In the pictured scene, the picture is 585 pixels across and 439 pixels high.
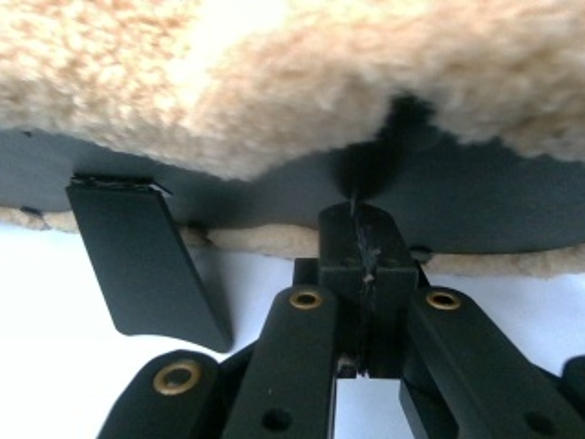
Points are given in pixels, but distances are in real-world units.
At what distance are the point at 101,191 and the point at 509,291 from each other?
5.57 inches

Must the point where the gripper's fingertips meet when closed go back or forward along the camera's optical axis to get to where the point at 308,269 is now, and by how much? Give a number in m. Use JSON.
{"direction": "back", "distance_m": 0.019}

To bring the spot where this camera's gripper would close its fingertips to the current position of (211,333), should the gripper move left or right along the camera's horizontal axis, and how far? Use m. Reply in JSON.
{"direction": "left", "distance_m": 0.045}

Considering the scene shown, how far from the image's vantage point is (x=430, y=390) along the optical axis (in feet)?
0.234

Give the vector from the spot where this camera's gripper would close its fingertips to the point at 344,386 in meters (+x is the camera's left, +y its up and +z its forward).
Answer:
(-0.004, -0.051, 0.023)

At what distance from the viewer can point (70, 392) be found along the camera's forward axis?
0.515 ft

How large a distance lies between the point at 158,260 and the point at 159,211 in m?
0.023

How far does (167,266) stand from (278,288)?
0.047 m

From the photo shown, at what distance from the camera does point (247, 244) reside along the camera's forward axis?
0.176m

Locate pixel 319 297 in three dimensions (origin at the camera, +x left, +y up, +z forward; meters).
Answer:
(-0.005, -0.014, 0.074)

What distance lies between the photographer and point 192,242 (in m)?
0.185

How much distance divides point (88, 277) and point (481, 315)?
0.569 feet

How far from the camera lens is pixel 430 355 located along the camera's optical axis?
64 millimetres

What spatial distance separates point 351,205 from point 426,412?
51 millimetres

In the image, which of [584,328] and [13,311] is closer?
[584,328]

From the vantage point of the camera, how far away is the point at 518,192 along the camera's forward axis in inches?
3.30

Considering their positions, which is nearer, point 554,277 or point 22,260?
point 554,277

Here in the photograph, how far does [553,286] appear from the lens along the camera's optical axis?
0.137m

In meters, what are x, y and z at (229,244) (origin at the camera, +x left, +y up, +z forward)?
(0.028, -0.011, 0.181)

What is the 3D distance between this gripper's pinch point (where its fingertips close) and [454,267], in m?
0.070

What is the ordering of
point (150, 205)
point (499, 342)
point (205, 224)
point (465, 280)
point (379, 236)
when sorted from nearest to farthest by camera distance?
point (499, 342) → point (379, 236) → point (150, 205) → point (465, 280) → point (205, 224)

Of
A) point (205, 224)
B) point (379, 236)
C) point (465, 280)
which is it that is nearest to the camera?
point (379, 236)

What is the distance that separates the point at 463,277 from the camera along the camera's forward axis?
0.153m

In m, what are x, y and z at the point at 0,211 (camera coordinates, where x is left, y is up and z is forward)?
(0.145, 0.004, 0.204)

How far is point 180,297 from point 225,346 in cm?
2.6

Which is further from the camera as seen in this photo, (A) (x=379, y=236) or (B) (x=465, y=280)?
(B) (x=465, y=280)

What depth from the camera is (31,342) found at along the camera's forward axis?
0.566ft
